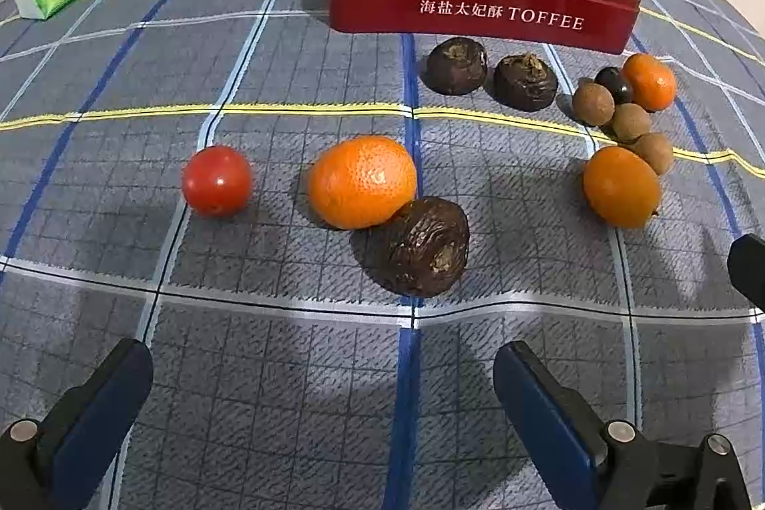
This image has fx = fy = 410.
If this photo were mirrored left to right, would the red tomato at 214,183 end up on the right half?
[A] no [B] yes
B
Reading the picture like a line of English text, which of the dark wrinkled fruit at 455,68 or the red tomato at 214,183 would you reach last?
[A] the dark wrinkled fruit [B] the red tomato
A
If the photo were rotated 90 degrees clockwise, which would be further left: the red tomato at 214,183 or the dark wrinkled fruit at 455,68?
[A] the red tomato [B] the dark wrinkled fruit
A
